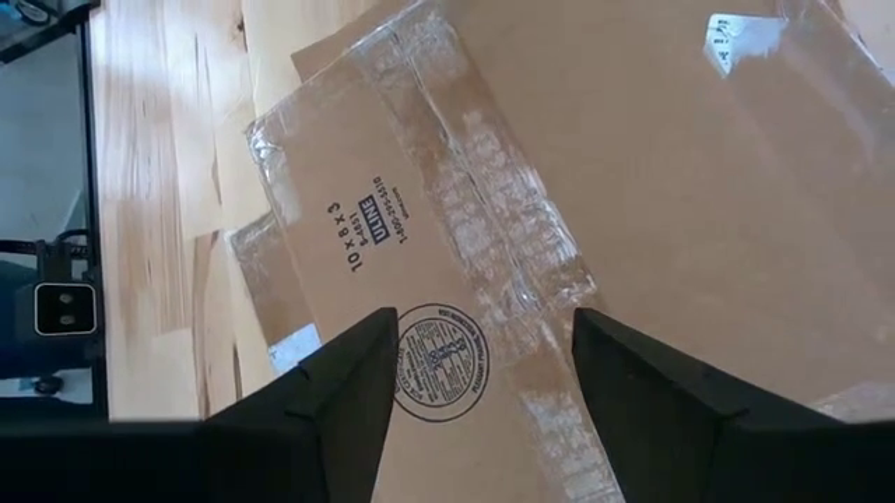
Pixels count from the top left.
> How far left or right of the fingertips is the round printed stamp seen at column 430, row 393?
Left 0.018 meters
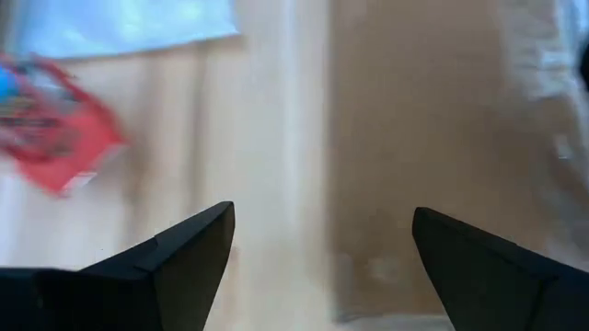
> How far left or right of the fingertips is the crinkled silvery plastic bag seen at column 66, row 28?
Left 0.228 meters
